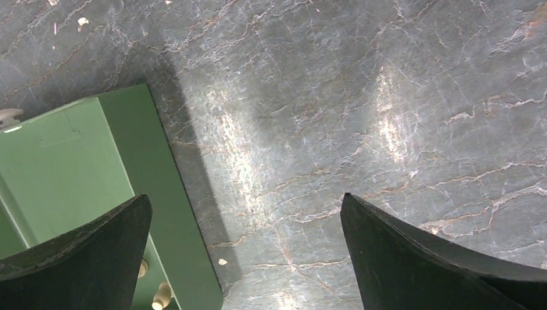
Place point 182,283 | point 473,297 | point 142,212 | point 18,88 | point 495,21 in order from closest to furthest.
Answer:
point 473,297 < point 142,212 < point 495,21 < point 182,283 < point 18,88

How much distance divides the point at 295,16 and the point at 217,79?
0.204 ft

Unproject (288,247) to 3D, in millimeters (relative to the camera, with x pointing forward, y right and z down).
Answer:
(256, 11, 70)

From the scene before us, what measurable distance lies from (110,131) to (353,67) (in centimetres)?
14.6

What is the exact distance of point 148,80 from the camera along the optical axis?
0.228 m

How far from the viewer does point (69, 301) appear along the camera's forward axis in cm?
7.7

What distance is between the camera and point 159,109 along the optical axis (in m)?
0.234

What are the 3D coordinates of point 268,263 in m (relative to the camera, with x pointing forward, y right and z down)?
(0.263, -0.004, 0.085)

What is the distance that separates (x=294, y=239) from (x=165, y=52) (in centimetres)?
16.1

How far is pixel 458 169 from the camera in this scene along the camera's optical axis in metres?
0.218

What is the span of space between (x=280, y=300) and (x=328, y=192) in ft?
0.346

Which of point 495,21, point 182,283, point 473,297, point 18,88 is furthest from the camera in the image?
point 18,88

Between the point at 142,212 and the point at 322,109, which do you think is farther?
the point at 322,109

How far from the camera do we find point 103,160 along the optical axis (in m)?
0.253

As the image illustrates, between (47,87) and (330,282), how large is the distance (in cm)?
26.2

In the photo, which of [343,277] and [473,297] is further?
[343,277]

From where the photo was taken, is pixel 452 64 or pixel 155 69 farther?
pixel 155 69

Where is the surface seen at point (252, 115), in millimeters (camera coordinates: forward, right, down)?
(226, -15, -26)

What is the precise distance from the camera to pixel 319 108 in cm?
21.8

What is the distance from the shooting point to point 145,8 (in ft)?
0.698

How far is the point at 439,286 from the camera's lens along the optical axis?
7.6cm

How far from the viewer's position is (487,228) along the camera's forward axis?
0.228 metres

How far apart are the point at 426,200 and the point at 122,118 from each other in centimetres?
19.8
